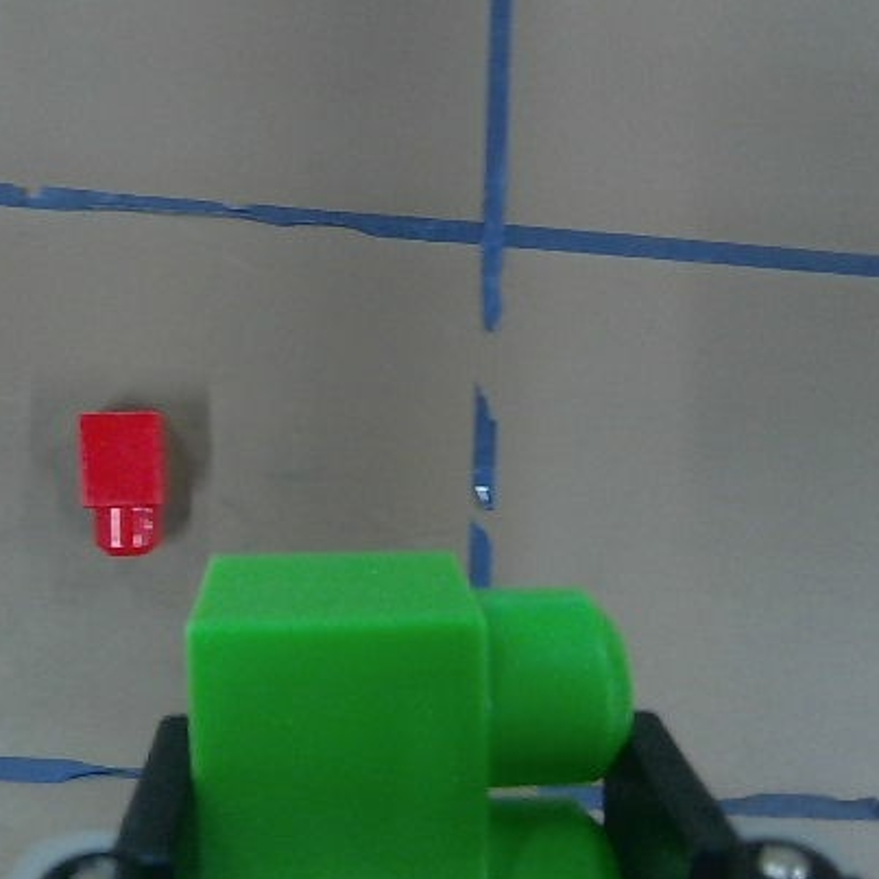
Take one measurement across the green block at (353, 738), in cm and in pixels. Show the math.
Real size ≈ 5.7 cm
Edges: (193, 738), (624, 738)
Apparent size = 624 − 193 = 431 px
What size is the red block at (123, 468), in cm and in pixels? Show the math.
Real size ≈ 5.6 cm
Edges: (121, 413), (127, 555)
Apparent size = √((127 − 121)² + (555 − 413)²) = 142 px
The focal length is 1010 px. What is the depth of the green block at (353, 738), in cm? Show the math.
Depth = focal length × real size / apparent size = 1010 × 5.7 / 431 = 13.4 cm
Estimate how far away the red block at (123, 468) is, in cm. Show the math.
Depth = focal length × real size / apparent size = 1010 × 5.6 / 142 = 39.8 cm
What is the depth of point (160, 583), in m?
0.426
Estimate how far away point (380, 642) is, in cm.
13.0
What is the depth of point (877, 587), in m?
0.446
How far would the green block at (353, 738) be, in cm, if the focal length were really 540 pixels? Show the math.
Depth = focal length × real size / apparent size = 540 × 5.7 / 431 = 7.1 cm
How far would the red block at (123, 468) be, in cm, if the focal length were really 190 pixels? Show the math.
Depth = focal length × real size / apparent size = 190 × 5.6 / 142 = 7.5 cm
